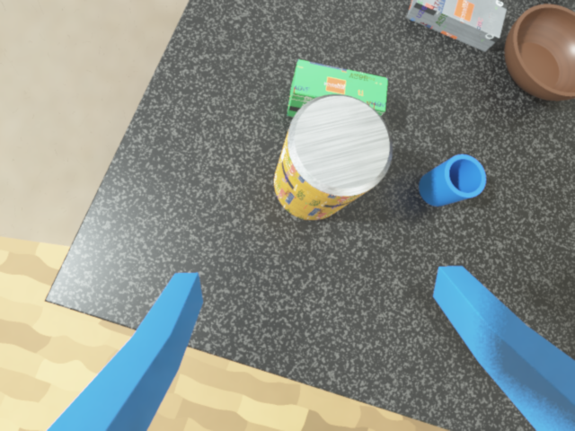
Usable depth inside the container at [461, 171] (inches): 1.7
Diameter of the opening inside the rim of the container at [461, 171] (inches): 1.3
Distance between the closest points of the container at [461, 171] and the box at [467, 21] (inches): 6.5
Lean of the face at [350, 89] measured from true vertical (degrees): 90
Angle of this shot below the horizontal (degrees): 77
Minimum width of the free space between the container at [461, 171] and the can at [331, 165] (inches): 3.1
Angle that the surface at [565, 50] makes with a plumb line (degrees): 48
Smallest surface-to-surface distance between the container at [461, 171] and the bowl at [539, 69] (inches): 5.1
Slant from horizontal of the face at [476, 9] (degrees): 0
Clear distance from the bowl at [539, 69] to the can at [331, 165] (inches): 8.7
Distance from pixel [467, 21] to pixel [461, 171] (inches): 7.0
